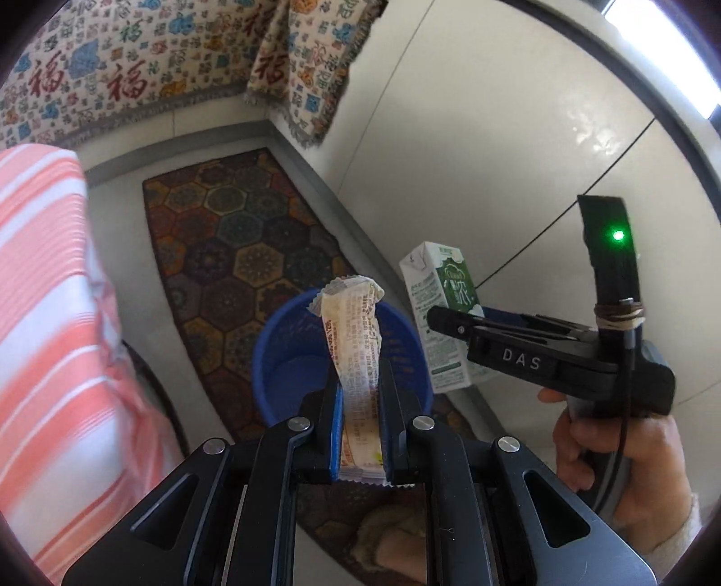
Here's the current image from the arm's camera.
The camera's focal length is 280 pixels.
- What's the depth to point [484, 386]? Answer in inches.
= 20.8
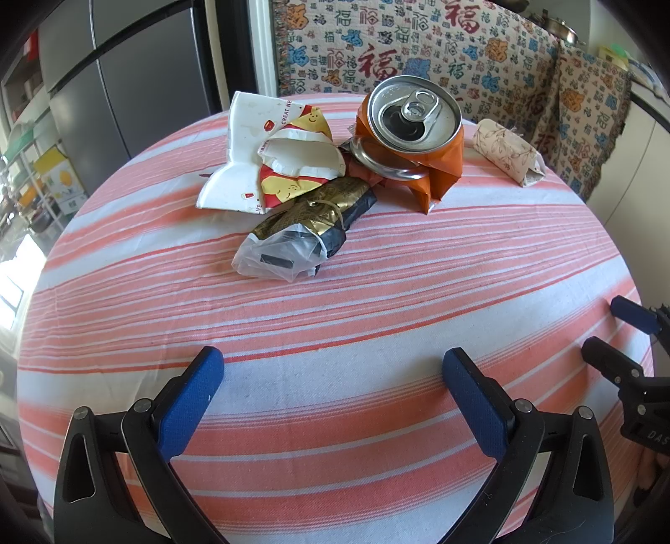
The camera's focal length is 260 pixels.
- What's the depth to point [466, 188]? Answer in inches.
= 7.5
